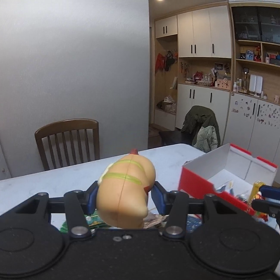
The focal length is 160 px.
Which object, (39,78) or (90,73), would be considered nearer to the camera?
(39,78)

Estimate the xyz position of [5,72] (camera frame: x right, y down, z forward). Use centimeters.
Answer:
(-87.8, -46.8, 71.0)

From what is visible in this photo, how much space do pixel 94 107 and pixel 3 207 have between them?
97.5cm

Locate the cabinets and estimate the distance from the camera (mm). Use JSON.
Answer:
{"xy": [202, 32], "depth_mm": 1865}

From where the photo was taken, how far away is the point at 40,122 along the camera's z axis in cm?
97.5

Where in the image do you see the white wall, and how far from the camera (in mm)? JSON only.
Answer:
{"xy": [55, 65], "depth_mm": 907}

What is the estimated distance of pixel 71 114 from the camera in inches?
43.03

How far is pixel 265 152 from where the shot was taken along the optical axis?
1.514m

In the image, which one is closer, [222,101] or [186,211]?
[186,211]

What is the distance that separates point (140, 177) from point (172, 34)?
297.3 centimetres

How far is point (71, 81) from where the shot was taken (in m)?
1.011

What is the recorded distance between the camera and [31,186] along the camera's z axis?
0.413m

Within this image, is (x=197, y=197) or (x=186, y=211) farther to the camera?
(x=197, y=197)

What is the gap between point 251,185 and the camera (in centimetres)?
45.0

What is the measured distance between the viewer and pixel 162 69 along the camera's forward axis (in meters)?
3.022

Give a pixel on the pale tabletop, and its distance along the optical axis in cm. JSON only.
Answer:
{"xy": [23, 194], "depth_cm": 37.4}

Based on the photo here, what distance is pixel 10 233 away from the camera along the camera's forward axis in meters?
0.043

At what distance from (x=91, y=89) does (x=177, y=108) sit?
189.4 centimetres

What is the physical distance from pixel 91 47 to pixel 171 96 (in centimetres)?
217.1

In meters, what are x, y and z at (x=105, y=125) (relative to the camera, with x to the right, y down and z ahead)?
(-0.278, -0.115, 1.276)
